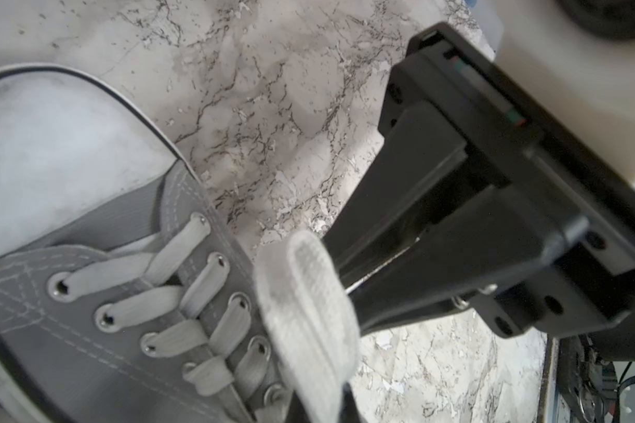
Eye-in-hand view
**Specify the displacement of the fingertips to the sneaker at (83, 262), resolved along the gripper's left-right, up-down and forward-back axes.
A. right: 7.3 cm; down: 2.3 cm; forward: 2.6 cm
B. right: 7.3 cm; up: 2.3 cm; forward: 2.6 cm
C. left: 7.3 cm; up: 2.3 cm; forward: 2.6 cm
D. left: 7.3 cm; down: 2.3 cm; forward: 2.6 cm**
C

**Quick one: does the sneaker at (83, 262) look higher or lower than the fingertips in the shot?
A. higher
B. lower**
A

